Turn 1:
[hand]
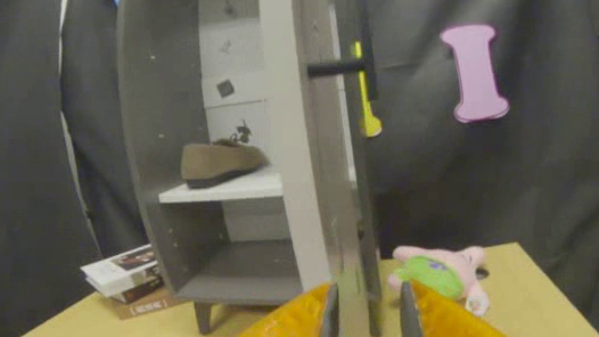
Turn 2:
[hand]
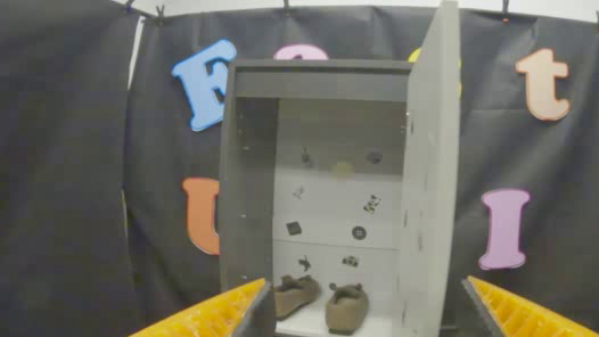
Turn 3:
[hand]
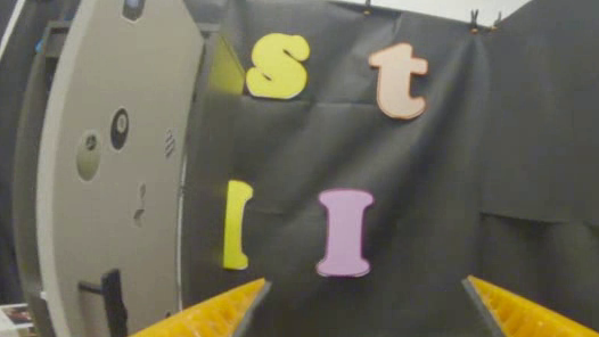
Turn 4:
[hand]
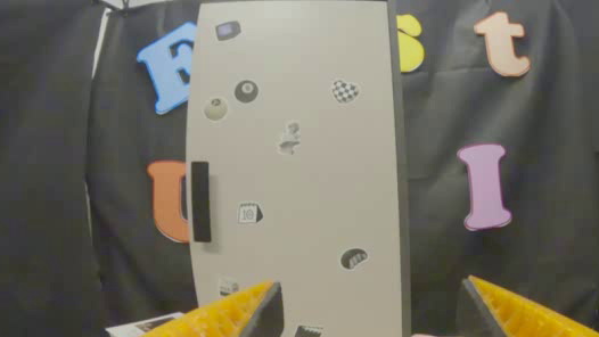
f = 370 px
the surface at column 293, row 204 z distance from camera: 26.0 in
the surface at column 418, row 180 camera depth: 44.0 in
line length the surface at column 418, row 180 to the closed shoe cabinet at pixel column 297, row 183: 23.1 in
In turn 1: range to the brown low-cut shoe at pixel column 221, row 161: 27.0 in
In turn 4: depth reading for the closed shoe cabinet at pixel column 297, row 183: 26.0 in
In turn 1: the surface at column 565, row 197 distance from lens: 37.0 in
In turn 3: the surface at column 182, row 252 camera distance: 23.5 in
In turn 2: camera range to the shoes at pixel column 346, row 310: 28.2 in
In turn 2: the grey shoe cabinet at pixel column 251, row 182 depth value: 33.9 in
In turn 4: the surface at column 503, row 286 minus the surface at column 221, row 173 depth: 14.3 in
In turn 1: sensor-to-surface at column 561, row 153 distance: 35.7 in
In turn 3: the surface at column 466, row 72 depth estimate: 45.6 in
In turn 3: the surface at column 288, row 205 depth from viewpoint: 43.8 in
